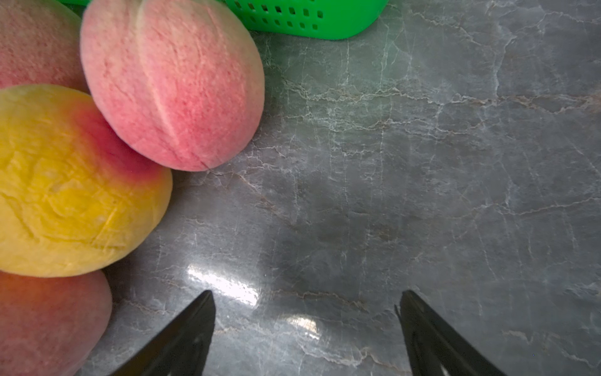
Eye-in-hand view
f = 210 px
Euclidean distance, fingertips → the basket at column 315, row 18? The basket at column 315, row 18 is 5.3 inches away.
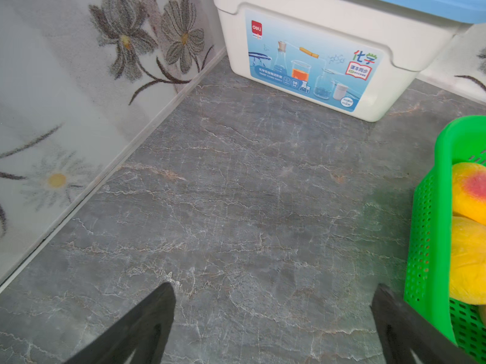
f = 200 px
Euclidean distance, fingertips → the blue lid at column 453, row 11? The blue lid at column 453, row 11 is 10.0 inches away.
